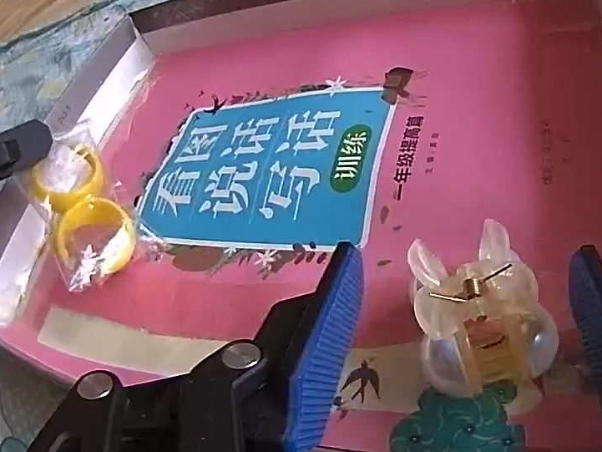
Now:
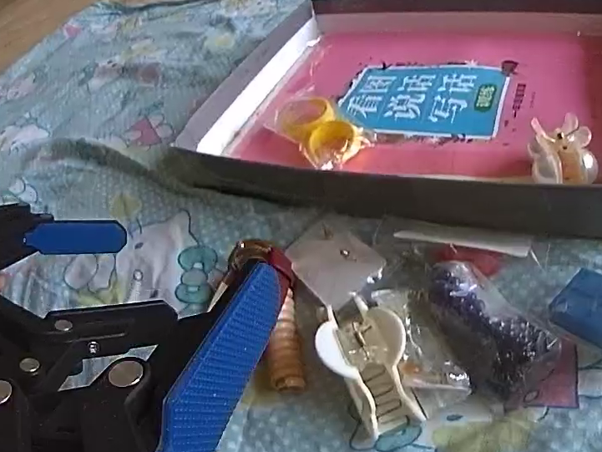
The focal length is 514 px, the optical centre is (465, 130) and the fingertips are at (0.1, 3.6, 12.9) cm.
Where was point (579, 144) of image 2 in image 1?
[509, 299]
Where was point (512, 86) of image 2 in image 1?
[397, 125]
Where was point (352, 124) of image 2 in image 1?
[153, 229]
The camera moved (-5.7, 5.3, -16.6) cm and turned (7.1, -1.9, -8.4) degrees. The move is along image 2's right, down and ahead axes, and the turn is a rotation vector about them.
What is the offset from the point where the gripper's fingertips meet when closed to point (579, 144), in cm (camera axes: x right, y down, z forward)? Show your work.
Match in image 1: (509, 299)
Lens distortion: small
Corrected for the turn = (509, 299) rotated by (-7.1, 1.9, 8.4) degrees = (497, 380)
Parallax in y = 380 - 144 = 236 px
Pixels from centre = 380 - 130 = 250 px
Depth = (focal length · move down - pixels from centre · move ahead) / parallax = (514 · 5.3 - 250 · (-16.6)) / 236 = (2724.2 - (-4150)) / 236 = 6874.2 / 236 = 29.1 cm
Right of the camera = (x - centre x) · depth / focal length = (579 - 465) · 29.1 / 514 = 6.5 cm
Down from the camera = (y - centre y) · depth / focal length = (144 - 130) · 29.1 / 514 = 0.8 cm
From the fingertips = (right, down, depth) - fingertips = (6.5, 0.8, 29.1) - (0.1, 3.6, 12.9) = (6.4, -2.8, 16.2) cm
Between the fingers? no
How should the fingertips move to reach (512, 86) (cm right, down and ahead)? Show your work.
Match in image 1: (397, 125)
Lens distortion: small
Corrected for the turn = (397, 125) rotated by (-7.1, 1.9, 8.4) degrees = (411, 180)
Parallax in x = 411 - 512 = -101 px
Pixels from centre = 411 - 465 = -54 px
Depth = (focal length · move right - pixels from centre · move ahead) / parallax = (514 · (-5.7) - (-54) · (-16.6)) / (-101) = (-2929.8 - 896.4) / (-101) = -3826.2 / (-101) = 37.9 cm
Right of the camera = (x - centre x) · depth / focal length = (512 - 465) · 37.9 / 514 = 3.5 cm
Down from the camera = (y - centre y) · depth / focal length = (86 - 130) · 37.9 / 514 = -3.2 cm
From the fingertips = (right, down, depth) - fingertips = (3.5, -3.2, 37.9) - (0.1, 3.6, 12.9) = (3.4, -6.8, 25.0) cm
Between the fingers? no
